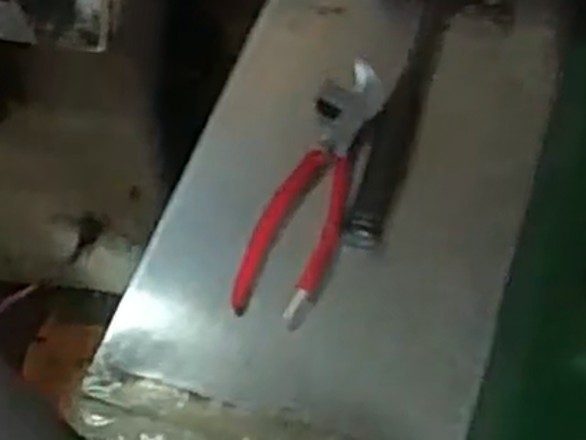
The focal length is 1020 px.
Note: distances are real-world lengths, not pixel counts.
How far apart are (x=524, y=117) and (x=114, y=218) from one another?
603mm

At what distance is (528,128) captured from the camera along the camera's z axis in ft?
2.302

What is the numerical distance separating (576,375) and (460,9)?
0.278 m

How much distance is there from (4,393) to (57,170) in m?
0.866

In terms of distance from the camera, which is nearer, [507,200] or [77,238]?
[507,200]

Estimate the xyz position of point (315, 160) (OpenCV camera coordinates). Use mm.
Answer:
(15, -40, 674)

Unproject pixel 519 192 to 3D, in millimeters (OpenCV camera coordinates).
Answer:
(151, -18, 674)

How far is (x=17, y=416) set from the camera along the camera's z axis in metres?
0.261

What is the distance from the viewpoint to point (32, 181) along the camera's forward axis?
1.146 meters

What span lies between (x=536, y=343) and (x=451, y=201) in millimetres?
108

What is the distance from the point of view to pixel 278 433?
1.948 ft

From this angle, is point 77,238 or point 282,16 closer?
point 282,16

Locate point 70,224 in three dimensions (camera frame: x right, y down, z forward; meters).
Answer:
(-0.268, 0.005, 1.230)

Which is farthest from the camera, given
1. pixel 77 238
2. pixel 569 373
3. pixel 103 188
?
pixel 77 238

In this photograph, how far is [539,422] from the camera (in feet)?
2.126

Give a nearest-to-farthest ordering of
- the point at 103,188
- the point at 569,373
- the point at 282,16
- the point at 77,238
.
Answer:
the point at 569,373 → the point at 282,16 → the point at 103,188 → the point at 77,238

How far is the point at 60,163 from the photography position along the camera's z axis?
1084mm

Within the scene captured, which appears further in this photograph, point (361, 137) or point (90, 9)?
point (90, 9)

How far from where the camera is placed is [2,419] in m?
0.257

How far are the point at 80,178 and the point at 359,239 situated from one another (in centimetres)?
53.7

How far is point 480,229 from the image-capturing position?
65.7cm

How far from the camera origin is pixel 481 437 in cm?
64.5

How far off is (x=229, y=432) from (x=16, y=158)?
1.996 feet
